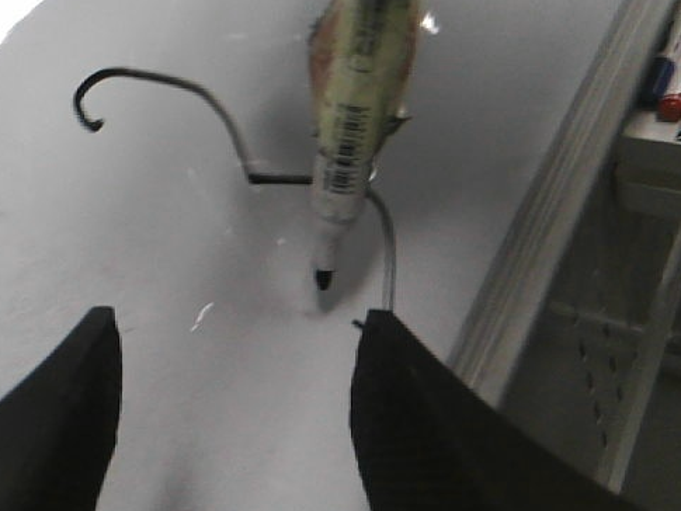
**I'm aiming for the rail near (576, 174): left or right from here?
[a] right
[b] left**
a

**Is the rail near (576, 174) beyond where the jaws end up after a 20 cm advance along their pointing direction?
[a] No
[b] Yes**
a

